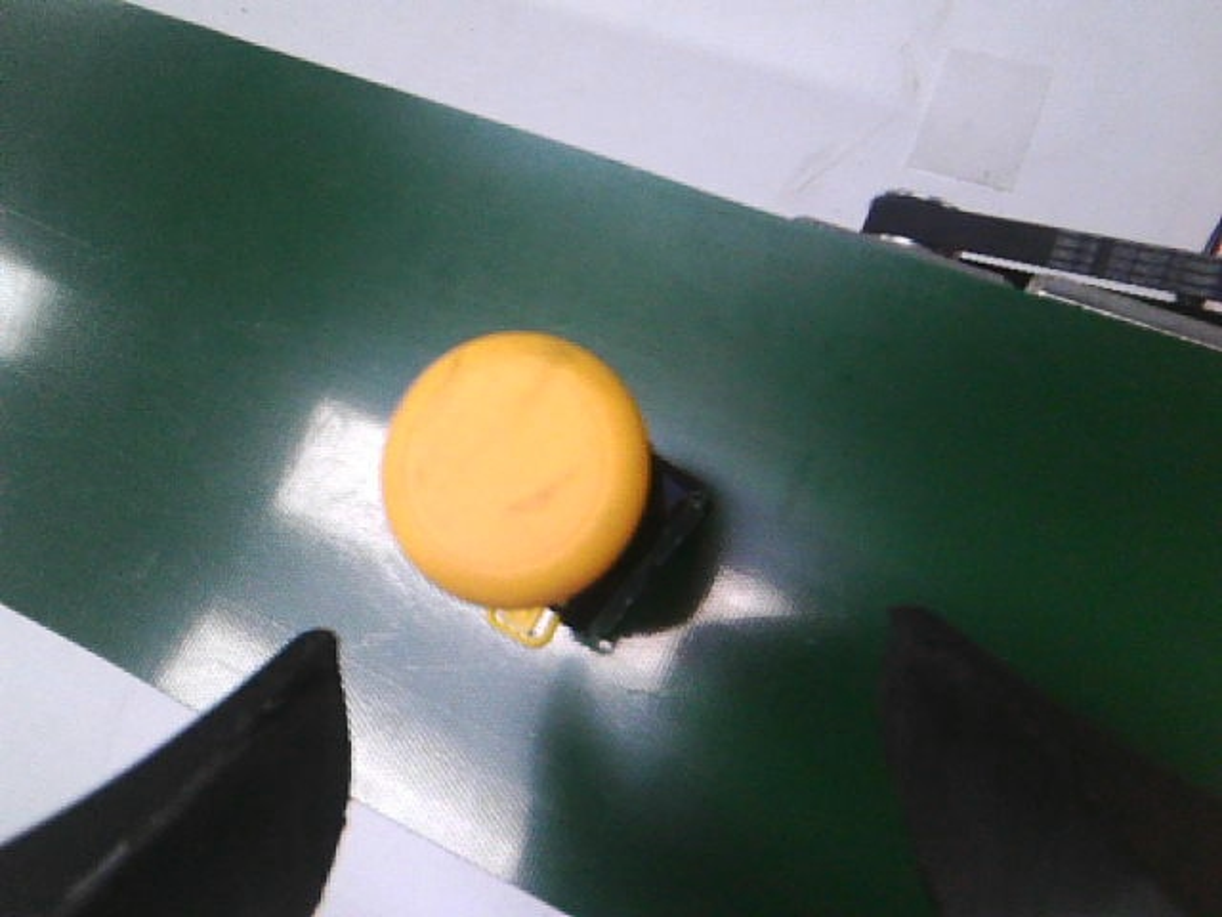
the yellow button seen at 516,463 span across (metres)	0.038
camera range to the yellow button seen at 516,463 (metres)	0.127
